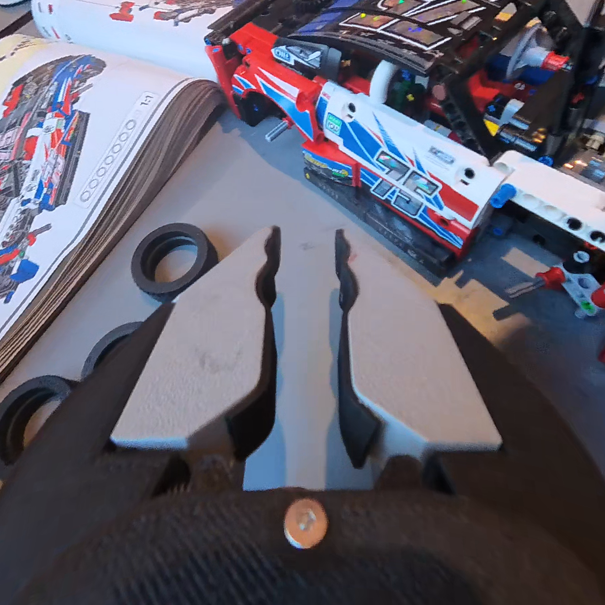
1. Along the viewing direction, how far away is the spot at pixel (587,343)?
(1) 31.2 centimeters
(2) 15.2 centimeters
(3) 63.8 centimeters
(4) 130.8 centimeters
2
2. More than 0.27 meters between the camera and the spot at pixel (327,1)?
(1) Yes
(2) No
2
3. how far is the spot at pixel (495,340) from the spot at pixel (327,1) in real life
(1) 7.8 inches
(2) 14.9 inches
1
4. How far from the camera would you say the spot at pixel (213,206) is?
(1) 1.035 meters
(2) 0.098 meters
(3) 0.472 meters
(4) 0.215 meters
4
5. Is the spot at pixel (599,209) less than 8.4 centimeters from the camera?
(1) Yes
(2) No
2
